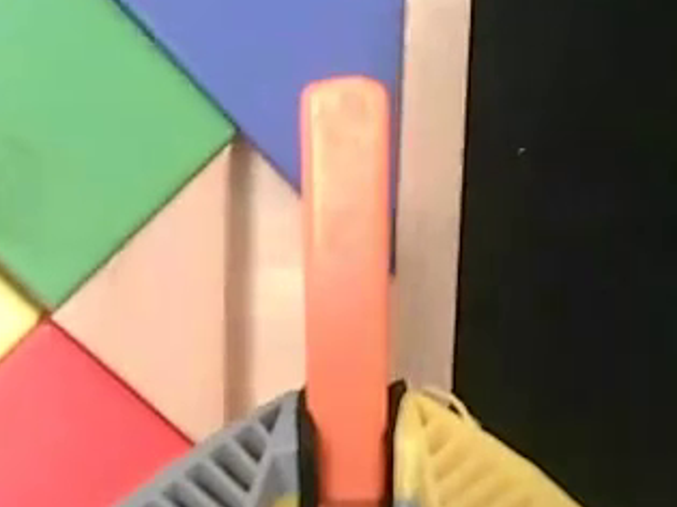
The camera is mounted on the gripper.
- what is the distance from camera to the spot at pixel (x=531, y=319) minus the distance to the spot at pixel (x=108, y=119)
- 0.026 meters
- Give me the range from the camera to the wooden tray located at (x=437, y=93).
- 0.150 meters
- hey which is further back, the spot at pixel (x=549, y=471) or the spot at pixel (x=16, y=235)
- the spot at pixel (x=549, y=471)
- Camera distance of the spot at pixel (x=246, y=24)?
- 0.142 meters
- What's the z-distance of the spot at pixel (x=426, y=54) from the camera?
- 0.148 meters
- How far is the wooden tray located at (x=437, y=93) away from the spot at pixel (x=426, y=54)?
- 0.006 meters
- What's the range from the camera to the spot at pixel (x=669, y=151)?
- 0.166 meters
